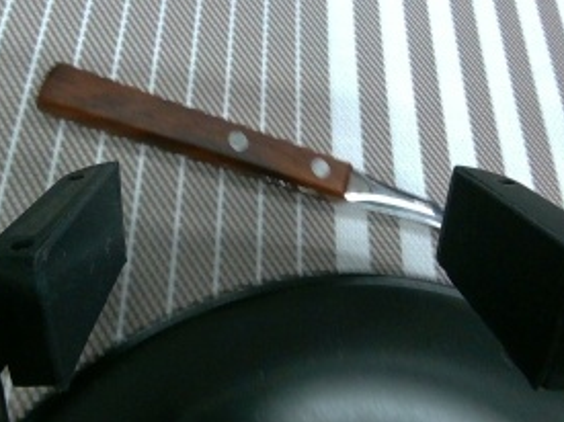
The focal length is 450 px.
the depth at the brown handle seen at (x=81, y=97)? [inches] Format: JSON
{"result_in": 5.3}

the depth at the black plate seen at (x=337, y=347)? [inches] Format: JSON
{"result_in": 4.4}

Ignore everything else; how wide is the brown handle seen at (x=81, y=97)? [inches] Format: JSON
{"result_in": 0.5}

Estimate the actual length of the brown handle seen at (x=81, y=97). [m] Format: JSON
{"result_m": 0.097}

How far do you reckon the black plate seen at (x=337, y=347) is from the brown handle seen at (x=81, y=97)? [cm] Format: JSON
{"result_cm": 10.1}

